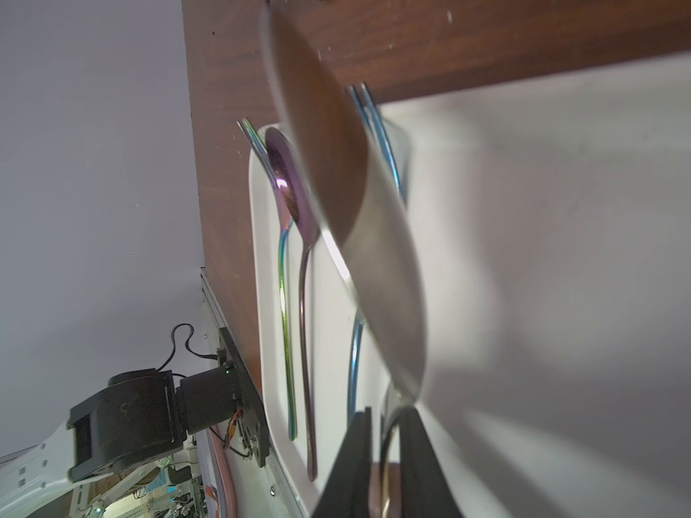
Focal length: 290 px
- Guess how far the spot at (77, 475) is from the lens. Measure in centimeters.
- 31.6cm
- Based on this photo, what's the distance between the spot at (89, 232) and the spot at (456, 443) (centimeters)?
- 65.1cm
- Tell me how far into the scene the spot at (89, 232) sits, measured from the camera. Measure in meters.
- 0.537m
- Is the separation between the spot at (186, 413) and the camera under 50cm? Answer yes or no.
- yes
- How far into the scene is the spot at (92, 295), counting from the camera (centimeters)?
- 56.4cm
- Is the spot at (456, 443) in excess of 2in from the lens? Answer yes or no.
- yes
